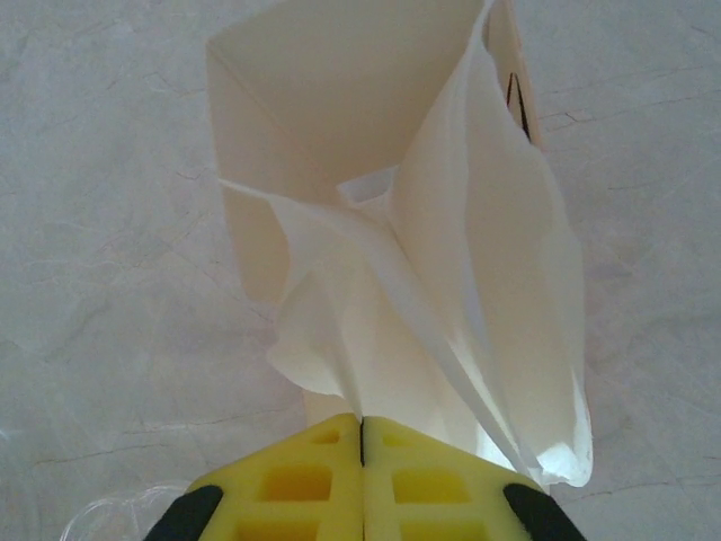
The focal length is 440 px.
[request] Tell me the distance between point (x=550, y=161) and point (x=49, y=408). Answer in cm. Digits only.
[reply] 23.8
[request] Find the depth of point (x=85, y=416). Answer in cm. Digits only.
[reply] 19.3
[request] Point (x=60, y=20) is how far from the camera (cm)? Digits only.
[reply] 21.5
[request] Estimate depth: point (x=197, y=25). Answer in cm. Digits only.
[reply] 20.2
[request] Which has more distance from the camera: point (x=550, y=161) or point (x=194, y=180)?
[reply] point (x=194, y=180)
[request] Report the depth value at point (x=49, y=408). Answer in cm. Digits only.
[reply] 19.7
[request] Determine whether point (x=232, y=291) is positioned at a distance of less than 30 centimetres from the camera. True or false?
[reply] True.
